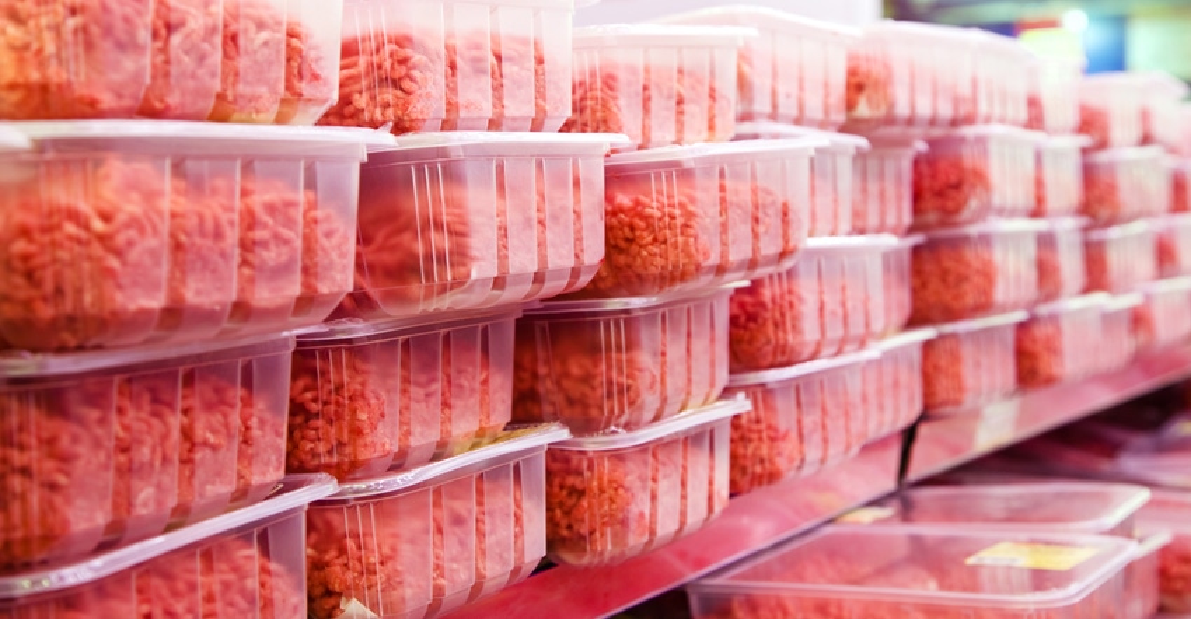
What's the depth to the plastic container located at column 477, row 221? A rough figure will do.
About 113 centimetres from the camera.

